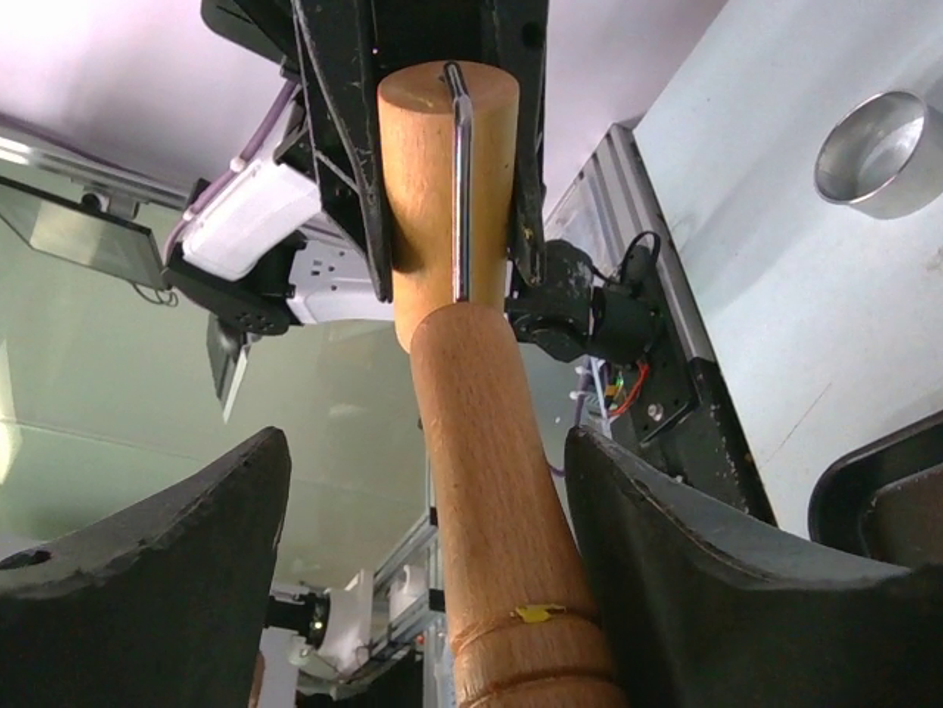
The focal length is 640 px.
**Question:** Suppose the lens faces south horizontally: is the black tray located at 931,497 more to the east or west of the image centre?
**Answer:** West

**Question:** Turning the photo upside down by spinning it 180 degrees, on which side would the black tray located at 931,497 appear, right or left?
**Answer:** Left

